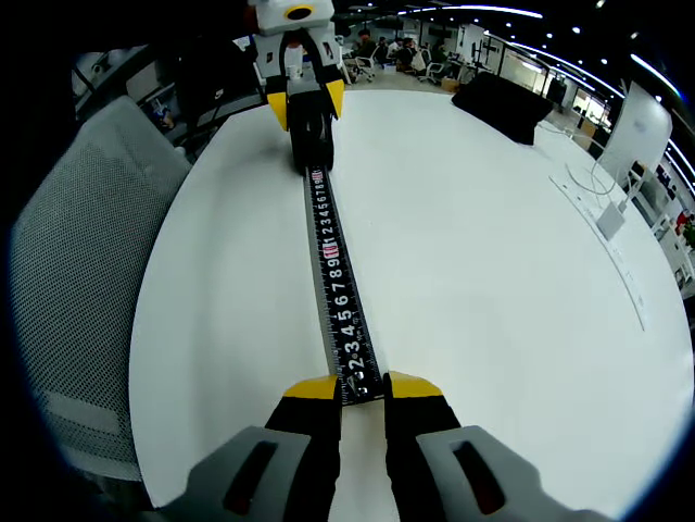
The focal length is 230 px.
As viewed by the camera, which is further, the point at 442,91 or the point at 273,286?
the point at 442,91

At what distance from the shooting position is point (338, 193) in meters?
0.217

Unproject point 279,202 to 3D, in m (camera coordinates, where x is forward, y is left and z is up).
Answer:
(0.211, 0.076, 0.063)

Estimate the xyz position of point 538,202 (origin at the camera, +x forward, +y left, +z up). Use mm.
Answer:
(222, -234, 83)

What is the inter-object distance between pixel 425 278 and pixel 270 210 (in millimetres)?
152

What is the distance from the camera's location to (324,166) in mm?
222

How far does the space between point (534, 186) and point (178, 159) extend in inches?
21.78

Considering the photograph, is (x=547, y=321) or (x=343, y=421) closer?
(x=343, y=421)

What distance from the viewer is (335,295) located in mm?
147

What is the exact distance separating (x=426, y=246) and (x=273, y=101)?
21.3cm

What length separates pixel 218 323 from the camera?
0.142 metres

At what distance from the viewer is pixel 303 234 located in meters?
0.187

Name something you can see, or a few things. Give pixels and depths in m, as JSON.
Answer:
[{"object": "case", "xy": [313, 139], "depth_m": 0.199}]

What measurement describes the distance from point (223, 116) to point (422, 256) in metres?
1.143

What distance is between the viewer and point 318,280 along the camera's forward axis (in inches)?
6.25

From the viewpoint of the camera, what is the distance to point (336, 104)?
207 mm

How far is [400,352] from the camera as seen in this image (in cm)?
13.3

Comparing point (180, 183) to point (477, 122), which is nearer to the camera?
point (180, 183)
